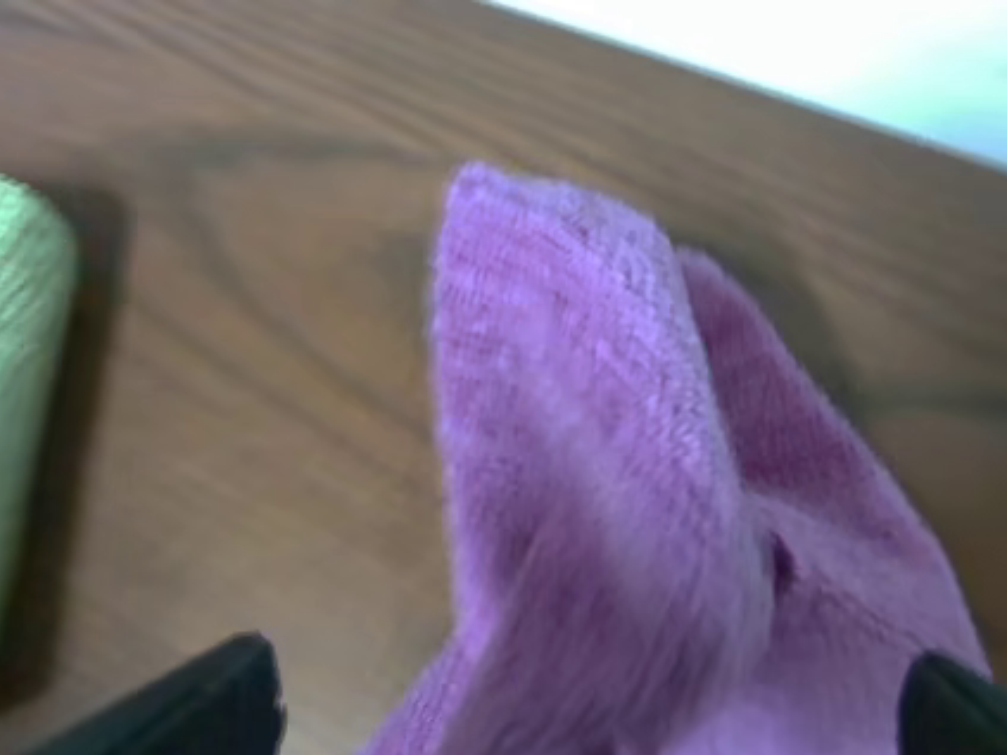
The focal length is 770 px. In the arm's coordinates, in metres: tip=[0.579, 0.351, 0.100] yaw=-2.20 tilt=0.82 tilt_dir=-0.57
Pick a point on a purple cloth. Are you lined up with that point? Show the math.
Purple cloth: at (706, 589)
Where the gripper would land if lowered vertically: (602, 717)
Gap right in the picture ~ 0.019 m
Gap up in the picture ~ 0.021 m
Picture right, in the arm's axes = (cos(yaw), sin(yaw)) = (cos(-2.20), sin(-2.20)) = (-0.589, -0.808)
Picture up, in the arm's axes = (-sin(yaw), cos(yaw)) = (0.808, -0.589)
Move = gap right * picture right + gap up * picture up = 0.019 * (-0.589, -0.808) + 0.021 * (0.808, -0.589) = (0.006, -0.028) m
New position = tip + move = (0.579, 0.351) + (0.006, -0.028) = (0.585, 0.323) m
Length of the move = sqrt(0.006**2 + (-0.028)**2) = 0.029 m
Lined up (within 0.02 m)? 0.029 >= 0.02, so no
